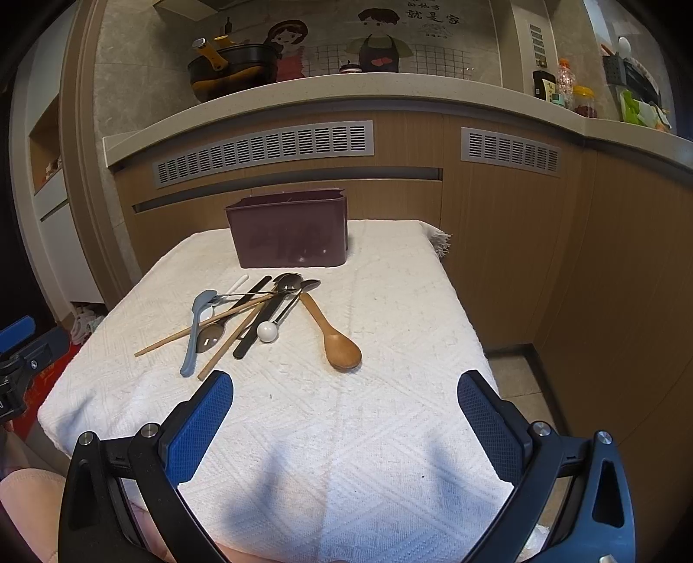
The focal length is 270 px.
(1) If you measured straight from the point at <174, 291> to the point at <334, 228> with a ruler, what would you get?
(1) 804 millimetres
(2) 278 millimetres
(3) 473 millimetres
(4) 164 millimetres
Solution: 2
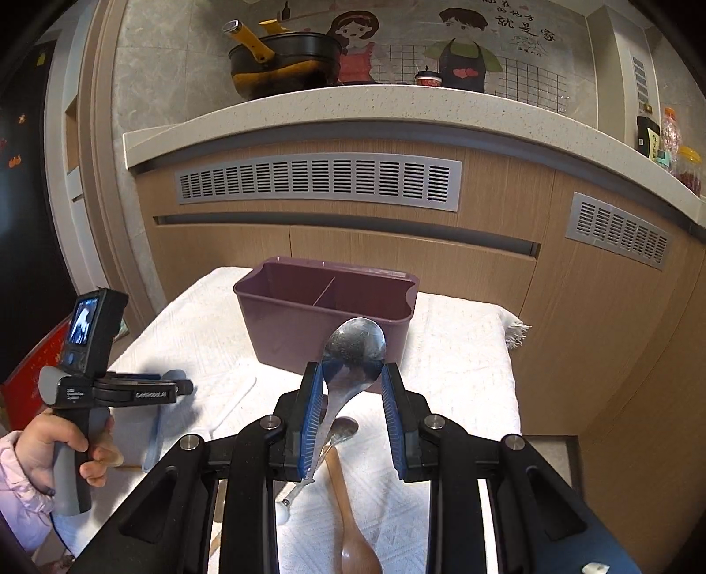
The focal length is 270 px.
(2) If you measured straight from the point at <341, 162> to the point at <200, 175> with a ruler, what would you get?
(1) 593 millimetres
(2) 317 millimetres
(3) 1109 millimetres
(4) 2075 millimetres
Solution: 2
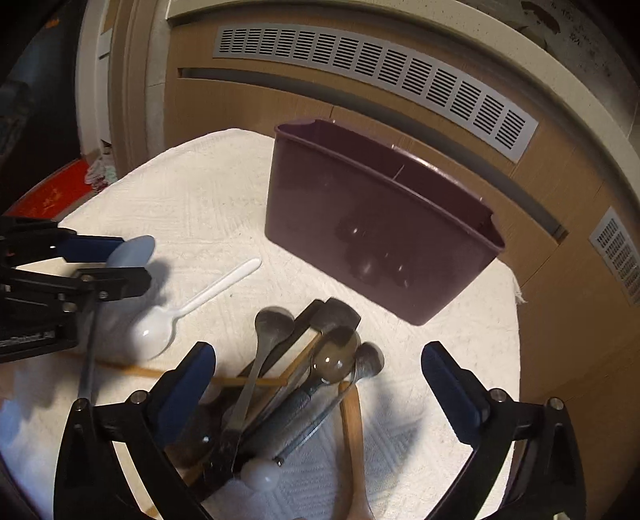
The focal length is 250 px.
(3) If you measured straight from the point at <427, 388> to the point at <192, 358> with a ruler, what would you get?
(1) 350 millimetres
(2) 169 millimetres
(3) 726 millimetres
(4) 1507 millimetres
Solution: 2
